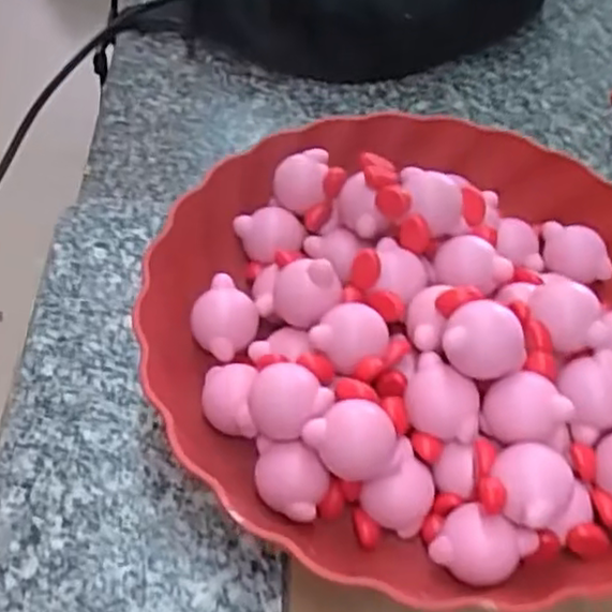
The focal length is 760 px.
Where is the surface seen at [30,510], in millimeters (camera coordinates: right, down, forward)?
(-111, 82, 300)

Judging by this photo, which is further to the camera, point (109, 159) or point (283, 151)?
point (109, 159)

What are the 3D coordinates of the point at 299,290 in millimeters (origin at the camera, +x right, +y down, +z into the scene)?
(-3, -6, 318)

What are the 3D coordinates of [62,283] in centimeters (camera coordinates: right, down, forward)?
(-12.0, -1.1, 37.0)

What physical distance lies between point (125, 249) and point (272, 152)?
90 millimetres

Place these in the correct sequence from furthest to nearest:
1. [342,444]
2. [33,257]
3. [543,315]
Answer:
[33,257] → [543,315] → [342,444]

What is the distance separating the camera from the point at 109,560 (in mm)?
291

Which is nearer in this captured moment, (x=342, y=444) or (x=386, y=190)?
(x=342, y=444)

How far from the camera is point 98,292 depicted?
1.209 feet

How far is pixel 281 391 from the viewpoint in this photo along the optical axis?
0.287 m

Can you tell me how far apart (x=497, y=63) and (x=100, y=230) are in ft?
1.021

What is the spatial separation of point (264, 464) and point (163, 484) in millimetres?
50

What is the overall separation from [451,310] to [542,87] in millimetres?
301

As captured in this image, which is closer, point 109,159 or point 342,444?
point 342,444

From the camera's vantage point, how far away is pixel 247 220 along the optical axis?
363mm

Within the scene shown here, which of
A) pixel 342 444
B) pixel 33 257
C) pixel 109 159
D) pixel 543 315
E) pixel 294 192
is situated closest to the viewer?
pixel 342 444

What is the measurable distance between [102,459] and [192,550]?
0.055 metres

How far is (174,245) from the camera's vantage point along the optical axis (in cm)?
33.4

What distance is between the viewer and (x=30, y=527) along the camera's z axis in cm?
29.6

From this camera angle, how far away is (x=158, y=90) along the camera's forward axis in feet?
1.634

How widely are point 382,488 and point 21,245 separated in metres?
1.068

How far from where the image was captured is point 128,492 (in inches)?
12.12

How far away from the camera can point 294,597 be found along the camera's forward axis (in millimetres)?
286
